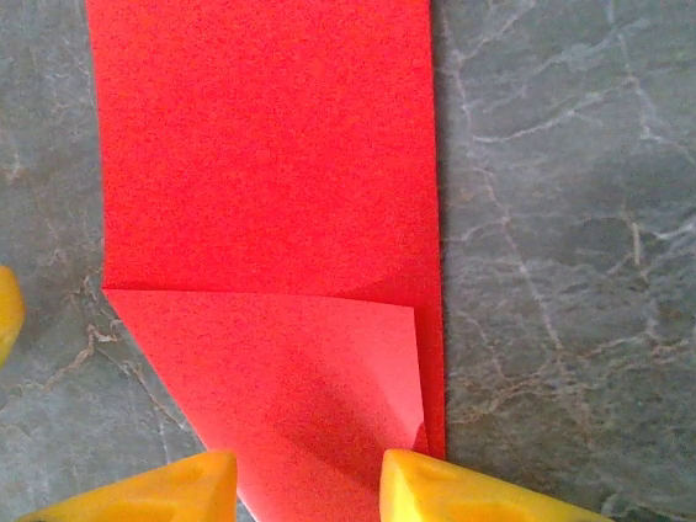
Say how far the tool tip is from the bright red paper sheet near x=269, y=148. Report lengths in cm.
6.5 cm

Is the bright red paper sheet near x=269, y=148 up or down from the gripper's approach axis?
up

